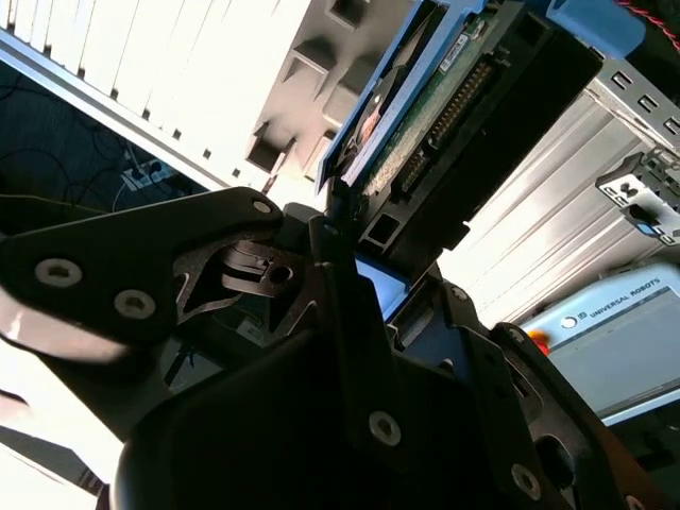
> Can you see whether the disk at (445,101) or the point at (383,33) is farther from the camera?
I'd go with the point at (383,33).
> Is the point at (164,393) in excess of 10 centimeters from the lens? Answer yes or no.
no
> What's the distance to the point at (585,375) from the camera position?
55.7 centimeters.
